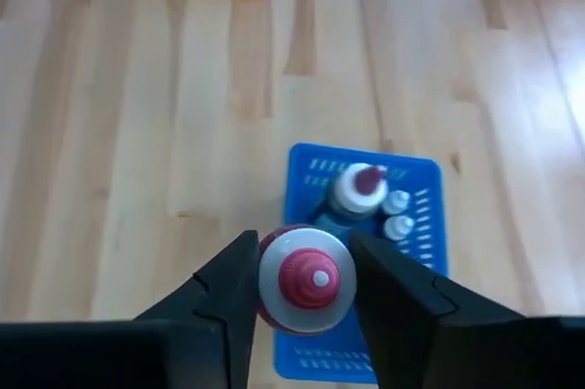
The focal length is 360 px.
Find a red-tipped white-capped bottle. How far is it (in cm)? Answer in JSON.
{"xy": [306, 265], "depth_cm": 9.0}
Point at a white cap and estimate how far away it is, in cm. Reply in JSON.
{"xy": [397, 228], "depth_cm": 26.4}
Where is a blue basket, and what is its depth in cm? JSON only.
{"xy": [324, 357], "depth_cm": 24.5}
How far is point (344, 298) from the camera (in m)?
0.092
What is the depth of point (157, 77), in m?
0.330
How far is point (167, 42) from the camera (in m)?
0.343
